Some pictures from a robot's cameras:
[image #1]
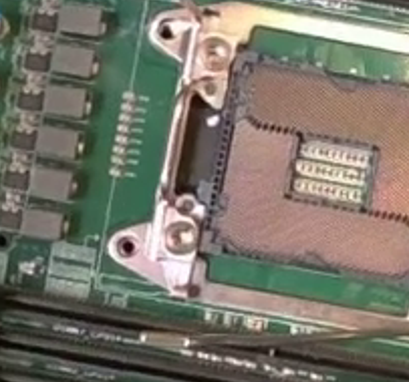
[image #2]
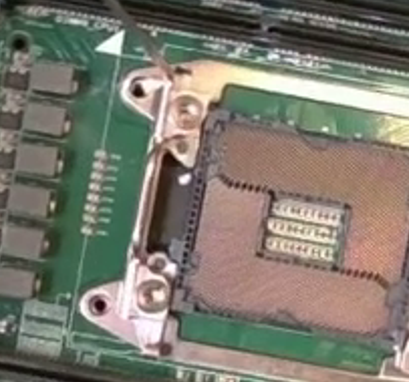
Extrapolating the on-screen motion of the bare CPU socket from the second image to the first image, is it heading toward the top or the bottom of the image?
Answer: the top
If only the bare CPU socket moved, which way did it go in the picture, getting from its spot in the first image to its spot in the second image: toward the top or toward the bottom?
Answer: toward the bottom
